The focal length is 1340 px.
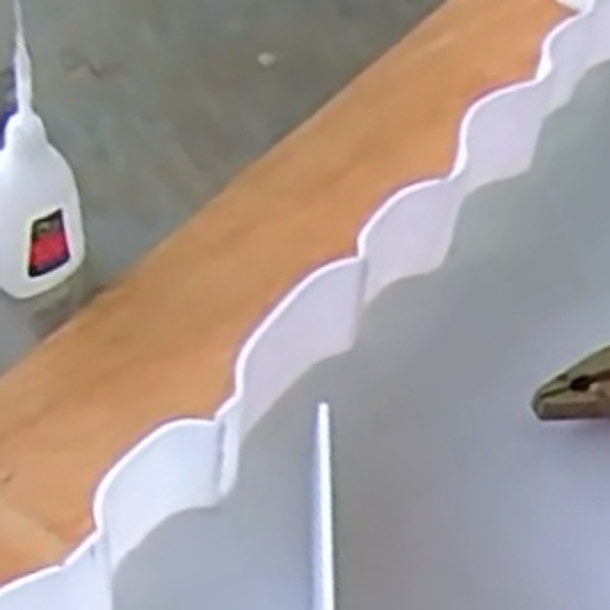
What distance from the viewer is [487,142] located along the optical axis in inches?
22.38

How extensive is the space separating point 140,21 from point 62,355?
9.63 inches

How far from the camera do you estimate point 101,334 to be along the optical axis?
0.524 m

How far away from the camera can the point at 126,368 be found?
0.516 m

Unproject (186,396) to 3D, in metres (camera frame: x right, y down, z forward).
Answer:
(-0.046, 0.035, 0.513)

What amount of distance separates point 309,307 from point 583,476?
0.125 m

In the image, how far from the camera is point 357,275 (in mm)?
498

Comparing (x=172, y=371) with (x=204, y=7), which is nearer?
(x=172, y=371)

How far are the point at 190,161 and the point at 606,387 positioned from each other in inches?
9.09

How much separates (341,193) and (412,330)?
92mm

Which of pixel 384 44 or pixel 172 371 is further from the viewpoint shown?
pixel 384 44

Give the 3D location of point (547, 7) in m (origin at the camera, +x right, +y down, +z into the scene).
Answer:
(0.125, -0.153, 0.708)

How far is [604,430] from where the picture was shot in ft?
1.684

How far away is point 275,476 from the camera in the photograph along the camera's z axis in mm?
485

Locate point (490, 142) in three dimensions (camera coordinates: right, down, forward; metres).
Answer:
(0.077, -0.068, 0.570)

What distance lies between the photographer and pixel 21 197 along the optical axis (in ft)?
1.731

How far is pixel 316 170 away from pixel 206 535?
0.200 meters

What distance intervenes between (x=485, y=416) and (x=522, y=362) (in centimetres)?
3.2

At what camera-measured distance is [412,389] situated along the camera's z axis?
521 mm

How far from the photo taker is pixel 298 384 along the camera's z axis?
517 millimetres
